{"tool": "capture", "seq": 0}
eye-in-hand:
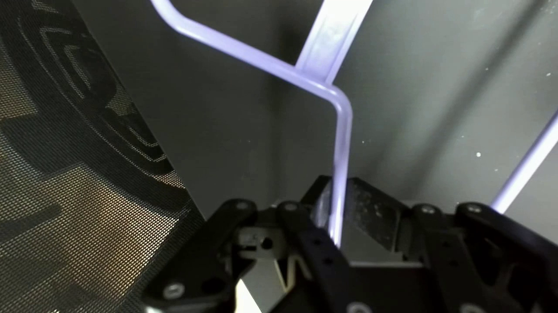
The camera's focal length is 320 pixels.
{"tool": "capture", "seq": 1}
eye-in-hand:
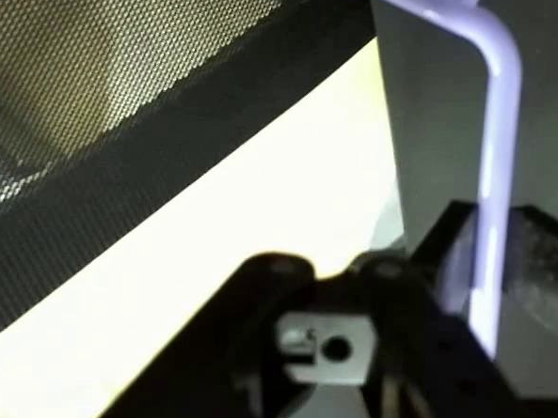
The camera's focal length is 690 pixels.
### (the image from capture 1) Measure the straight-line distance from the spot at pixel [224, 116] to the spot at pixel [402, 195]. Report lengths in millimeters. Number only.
91

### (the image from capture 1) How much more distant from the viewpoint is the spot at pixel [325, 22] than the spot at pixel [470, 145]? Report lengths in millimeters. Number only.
79

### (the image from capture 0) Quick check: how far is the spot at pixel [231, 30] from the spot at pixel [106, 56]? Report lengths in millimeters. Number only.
110

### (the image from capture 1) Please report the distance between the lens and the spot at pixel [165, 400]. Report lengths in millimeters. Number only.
95

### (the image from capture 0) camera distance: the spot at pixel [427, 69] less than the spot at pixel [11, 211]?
yes

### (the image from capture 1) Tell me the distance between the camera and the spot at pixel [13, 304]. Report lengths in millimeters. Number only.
275

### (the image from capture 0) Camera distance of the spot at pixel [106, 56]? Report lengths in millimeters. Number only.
259

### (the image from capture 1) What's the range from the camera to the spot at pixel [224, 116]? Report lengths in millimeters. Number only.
324

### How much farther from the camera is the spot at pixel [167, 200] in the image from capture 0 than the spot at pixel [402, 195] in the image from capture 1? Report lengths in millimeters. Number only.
74

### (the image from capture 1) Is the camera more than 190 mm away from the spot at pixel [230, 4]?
yes

